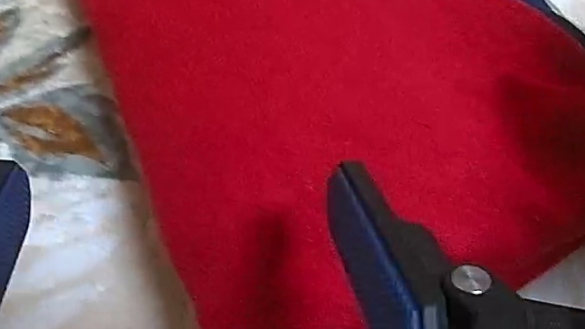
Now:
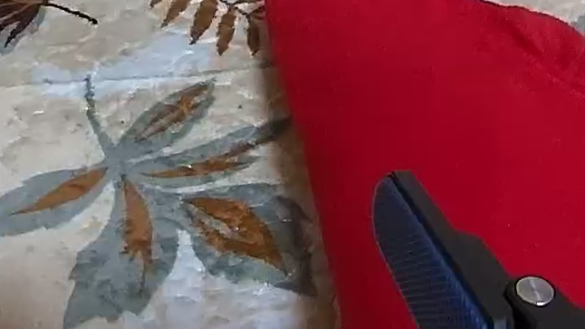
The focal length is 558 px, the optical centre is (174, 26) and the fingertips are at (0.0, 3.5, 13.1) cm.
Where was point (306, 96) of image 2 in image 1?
out of view
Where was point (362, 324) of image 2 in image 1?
[181, 199]
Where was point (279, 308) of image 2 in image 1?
[101, 197]
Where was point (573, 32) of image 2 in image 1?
out of view
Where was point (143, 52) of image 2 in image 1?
out of view
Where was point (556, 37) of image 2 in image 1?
out of view
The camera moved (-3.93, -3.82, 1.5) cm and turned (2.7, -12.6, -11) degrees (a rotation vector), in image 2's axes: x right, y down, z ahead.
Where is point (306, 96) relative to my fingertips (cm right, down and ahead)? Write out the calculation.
Same point in image 1: out of view, so can't triangulate
Depth ≈ 25.2 cm
Right of the camera = (x − centre x) × depth ÷ focal length = (306 − 174) × 25.2 ÷ 558 = 6.0 cm
Down from the camera = (y − centre y) × depth ÷ focal length = (96 − 26) × 25.2 ÷ 558 = 3.2 cm
From the fingertips = (right, down, depth) − fingertips = (6.0, 3.2, 25.2) − (0.0, 3.5, 13.1) = (6.0, -0.3, 12.1) cm
Between the fingers? no
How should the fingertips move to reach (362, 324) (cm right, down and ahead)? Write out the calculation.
Same point in image 1: (181, 199)
Lens distortion: too large to triangulate
Depth ≈ 15.7 cm
Right of the camera ≈ 6.2 cm
Down from the camera ≈ 9.8 cm
From the fingertips = (right, down, depth) − fingertips = (6.2, 9.8, 15.7) − (0.0, 3.5, 13.1) = (6.2, 6.3, 2.6) cm
Between the fingers? no
